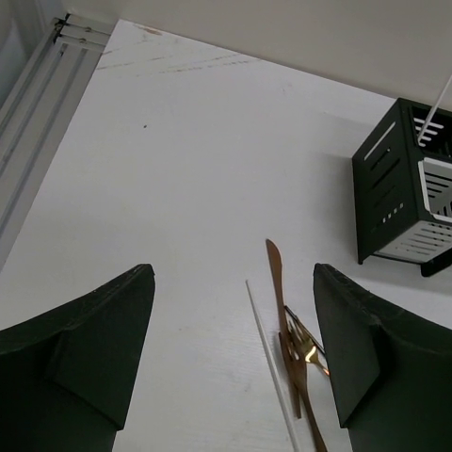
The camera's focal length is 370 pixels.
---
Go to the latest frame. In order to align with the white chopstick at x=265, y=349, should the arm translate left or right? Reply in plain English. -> I'm going with right.
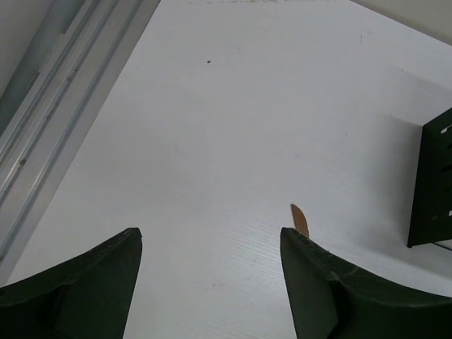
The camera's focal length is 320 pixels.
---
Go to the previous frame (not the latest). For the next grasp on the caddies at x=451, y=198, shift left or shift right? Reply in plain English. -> Right, no doubt.
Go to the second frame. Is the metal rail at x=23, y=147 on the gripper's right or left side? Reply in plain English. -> Should be left.
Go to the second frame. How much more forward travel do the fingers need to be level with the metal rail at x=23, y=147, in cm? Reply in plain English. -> The metal rail at x=23, y=147 is 20.4 cm ahead.
